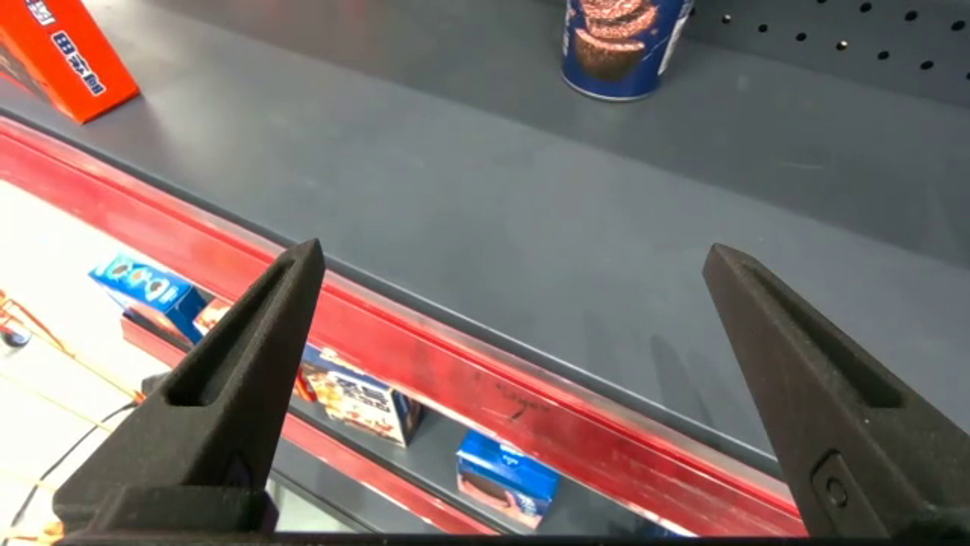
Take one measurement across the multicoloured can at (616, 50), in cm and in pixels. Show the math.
Actual size ≈ 6.7 cm
Endpoints: (563, 50), (672, 50)
Size in the image = 672 - 563 = 109 px
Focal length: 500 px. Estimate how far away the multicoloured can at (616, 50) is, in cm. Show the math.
Distance = focal length · actual size / size in the image = 500 · 6.7 / 109 = 30.7 cm
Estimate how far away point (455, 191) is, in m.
0.266
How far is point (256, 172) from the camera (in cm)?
27.4
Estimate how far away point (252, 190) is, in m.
0.266
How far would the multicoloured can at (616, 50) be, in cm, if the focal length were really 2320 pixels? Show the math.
Distance = focal length · actual size / size in the image = 2320 · 6.7 / 109 = 142.6 cm
